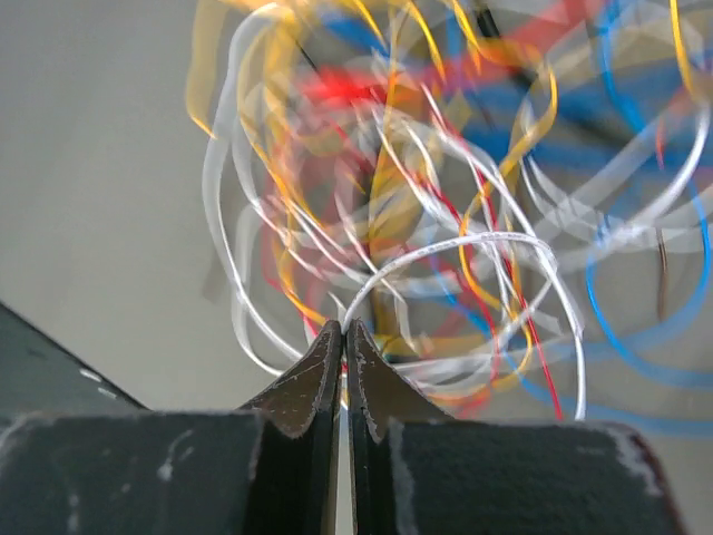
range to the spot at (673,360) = 196 mm
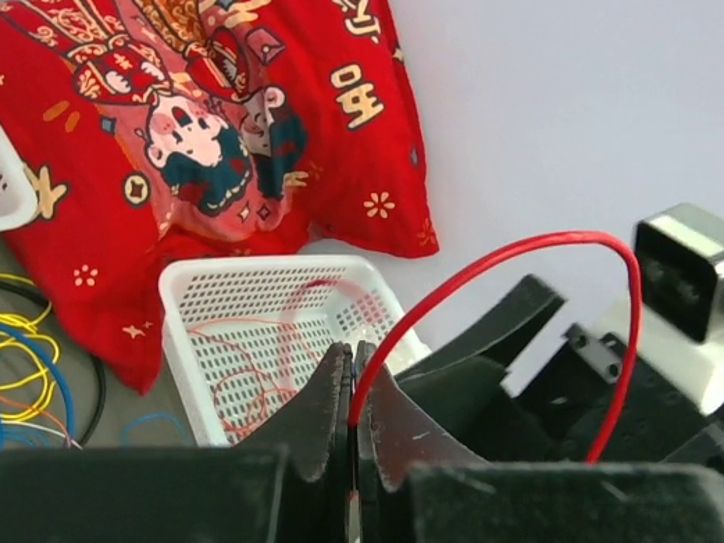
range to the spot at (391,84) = 727 mm
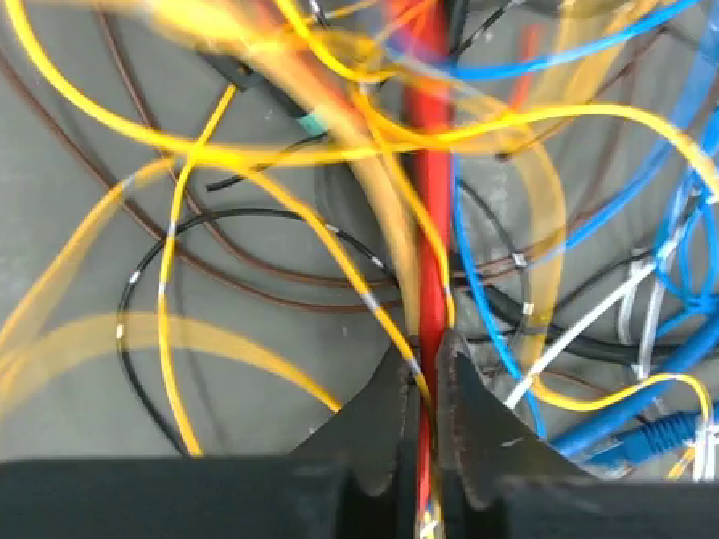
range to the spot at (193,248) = 145 mm
